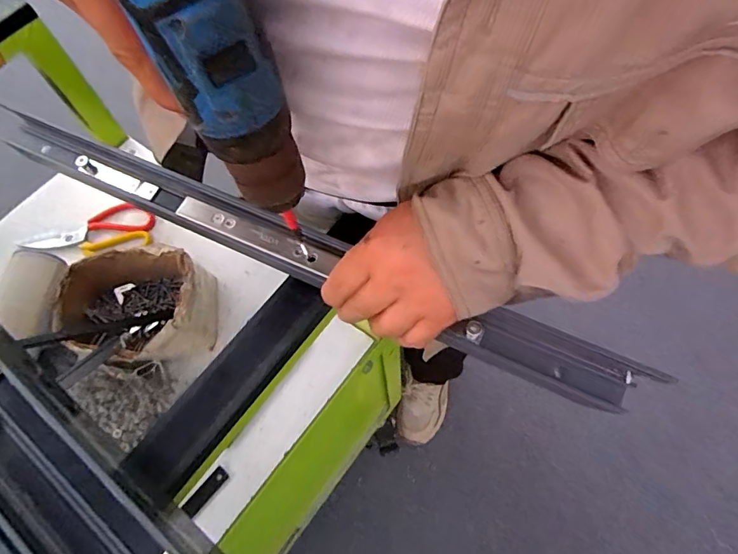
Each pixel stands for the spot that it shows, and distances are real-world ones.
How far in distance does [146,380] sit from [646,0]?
62.2 cm

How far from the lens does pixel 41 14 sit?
605 mm

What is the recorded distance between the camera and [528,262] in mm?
293

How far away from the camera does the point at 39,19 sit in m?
0.605

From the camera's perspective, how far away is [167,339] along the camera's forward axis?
567mm

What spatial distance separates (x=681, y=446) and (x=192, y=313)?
121.1 cm

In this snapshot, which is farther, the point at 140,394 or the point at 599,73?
the point at 140,394

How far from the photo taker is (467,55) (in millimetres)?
170

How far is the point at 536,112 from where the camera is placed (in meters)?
0.186

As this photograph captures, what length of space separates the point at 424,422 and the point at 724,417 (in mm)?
772

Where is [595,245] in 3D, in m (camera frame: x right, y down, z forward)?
(0.133, -0.018, 0.277)

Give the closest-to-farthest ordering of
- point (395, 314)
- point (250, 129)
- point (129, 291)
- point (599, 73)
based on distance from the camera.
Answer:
point (599, 73)
point (250, 129)
point (395, 314)
point (129, 291)

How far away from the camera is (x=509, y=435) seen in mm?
1180

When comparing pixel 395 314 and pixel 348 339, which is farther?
pixel 348 339

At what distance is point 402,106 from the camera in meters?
0.251

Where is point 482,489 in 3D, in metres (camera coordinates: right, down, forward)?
(0.274, 0.513, 1.137)

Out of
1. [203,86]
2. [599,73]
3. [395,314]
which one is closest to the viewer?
[599,73]

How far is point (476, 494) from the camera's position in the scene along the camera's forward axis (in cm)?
112.9

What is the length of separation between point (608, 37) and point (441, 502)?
1151 millimetres

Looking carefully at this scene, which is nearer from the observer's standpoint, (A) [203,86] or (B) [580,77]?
(B) [580,77]

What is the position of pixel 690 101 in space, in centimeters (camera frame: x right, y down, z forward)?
(13.4, -7.3, 19.6)

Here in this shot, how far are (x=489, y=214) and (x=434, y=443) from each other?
1.007m

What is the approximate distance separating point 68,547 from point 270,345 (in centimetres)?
17.7
